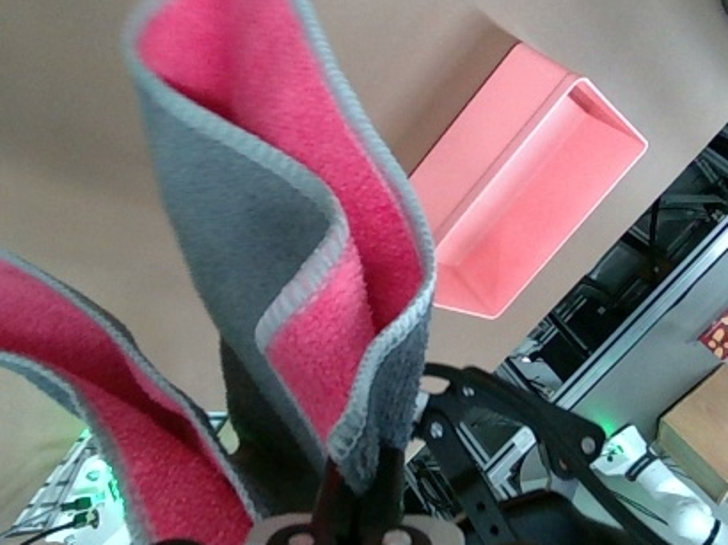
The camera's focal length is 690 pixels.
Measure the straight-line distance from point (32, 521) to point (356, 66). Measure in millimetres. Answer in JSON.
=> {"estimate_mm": 709}
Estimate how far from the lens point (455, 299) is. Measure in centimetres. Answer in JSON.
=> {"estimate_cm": 101.1}
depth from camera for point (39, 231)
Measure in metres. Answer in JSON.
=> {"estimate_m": 0.626}
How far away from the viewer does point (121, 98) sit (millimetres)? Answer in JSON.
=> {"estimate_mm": 579}
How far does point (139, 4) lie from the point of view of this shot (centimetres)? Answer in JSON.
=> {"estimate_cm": 52.9}
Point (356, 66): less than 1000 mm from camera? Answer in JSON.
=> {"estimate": true}
